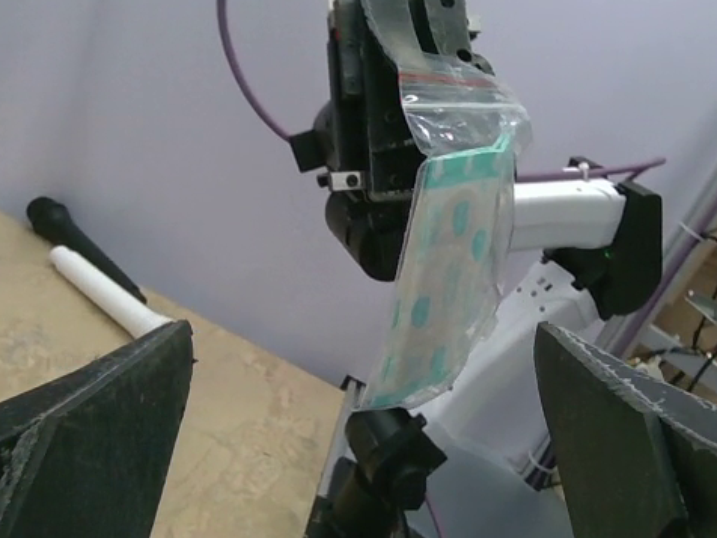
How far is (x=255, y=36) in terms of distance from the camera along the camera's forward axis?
0.752m

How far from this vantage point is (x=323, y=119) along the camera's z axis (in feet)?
1.169

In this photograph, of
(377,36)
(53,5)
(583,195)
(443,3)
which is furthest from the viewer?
(53,5)

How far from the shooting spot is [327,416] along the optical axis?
765 mm

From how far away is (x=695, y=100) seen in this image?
692mm

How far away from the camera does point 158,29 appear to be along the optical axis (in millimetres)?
772

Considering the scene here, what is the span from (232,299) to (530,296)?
17.93 inches

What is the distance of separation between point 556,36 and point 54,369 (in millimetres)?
672

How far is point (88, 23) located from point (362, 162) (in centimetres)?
66.7

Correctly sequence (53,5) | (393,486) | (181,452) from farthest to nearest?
(53,5) > (181,452) > (393,486)

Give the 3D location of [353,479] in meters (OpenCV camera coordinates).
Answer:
(-0.004, 0.197, 0.558)

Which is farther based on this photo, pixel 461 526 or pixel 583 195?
pixel 461 526

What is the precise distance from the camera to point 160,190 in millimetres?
824

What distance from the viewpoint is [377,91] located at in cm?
26.9

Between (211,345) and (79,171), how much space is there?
0.311 metres

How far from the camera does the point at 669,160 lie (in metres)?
0.715

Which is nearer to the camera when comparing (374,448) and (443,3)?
(443,3)

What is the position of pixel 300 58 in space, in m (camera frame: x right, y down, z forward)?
(-0.075, -0.273, 0.752)

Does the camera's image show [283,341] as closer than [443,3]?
No

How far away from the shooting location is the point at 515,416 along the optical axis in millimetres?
852

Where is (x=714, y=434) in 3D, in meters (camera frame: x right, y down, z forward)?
(0.049, 0.023, 0.078)

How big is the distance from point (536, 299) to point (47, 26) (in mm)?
724

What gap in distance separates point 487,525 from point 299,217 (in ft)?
1.499
